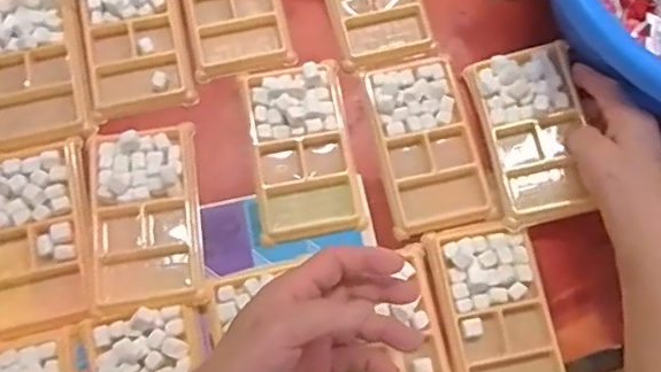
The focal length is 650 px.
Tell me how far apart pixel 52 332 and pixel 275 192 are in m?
0.183

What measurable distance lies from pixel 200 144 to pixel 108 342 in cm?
16.0

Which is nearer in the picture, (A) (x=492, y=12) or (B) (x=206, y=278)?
(B) (x=206, y=278)

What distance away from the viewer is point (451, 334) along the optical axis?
1.532 ft

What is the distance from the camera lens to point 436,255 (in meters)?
0.480

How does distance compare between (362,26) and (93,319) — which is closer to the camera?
(93,319)

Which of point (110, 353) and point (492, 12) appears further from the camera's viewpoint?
point (492, 12)

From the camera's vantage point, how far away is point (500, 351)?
1.541 ft

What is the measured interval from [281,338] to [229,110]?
0.232 meters

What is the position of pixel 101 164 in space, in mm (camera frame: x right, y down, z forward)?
(-170, -16, 487)

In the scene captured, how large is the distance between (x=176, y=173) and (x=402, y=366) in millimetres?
214

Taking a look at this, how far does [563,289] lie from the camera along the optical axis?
48.7 centimetres

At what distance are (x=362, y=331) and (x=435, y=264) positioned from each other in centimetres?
10.4

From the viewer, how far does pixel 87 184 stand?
0.485 m

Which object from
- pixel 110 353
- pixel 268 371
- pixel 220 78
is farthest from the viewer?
pixel 220 78

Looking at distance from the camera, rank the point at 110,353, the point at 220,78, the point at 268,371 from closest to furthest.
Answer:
1. the point at 268,371
2. the point at 110,353
3. the point at 220,78

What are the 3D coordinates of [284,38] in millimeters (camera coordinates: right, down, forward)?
(-37, -120, 521)

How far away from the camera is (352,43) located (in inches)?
20.74

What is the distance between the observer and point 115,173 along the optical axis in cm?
48.5

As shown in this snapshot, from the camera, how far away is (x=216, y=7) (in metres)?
0.538

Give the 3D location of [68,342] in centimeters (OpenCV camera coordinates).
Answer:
(-18.2, 10.9, 46.2)

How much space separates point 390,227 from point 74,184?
239mm

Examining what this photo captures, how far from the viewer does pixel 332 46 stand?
540 mm
